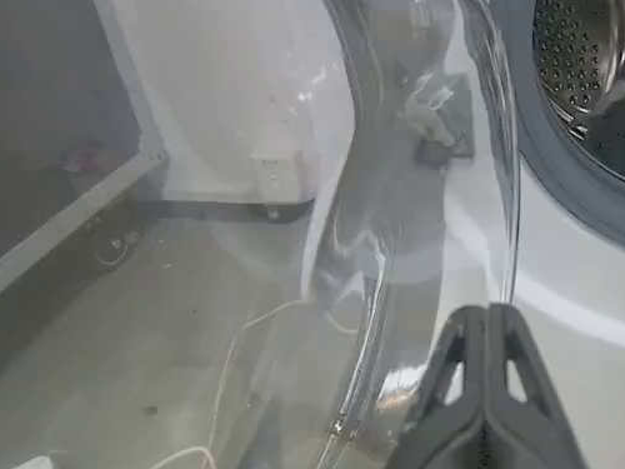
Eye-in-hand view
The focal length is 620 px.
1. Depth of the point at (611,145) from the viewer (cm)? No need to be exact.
59 cm
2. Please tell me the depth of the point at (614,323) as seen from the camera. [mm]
466 mm
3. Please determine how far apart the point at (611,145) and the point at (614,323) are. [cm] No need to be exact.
21 cm
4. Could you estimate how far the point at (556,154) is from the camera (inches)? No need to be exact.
16 in
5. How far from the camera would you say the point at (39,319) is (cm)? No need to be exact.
122 cm
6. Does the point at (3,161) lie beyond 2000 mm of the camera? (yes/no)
no
